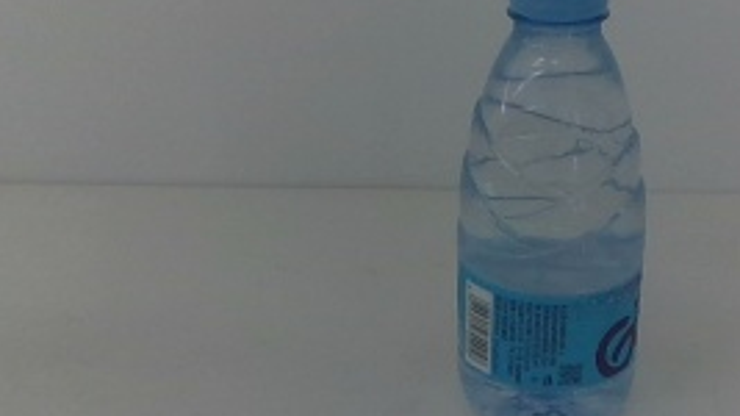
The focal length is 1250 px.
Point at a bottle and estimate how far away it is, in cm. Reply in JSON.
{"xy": [550, 170], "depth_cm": 40.6}
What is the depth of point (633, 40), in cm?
61.8
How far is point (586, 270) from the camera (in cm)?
41.8
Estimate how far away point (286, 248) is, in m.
0.581
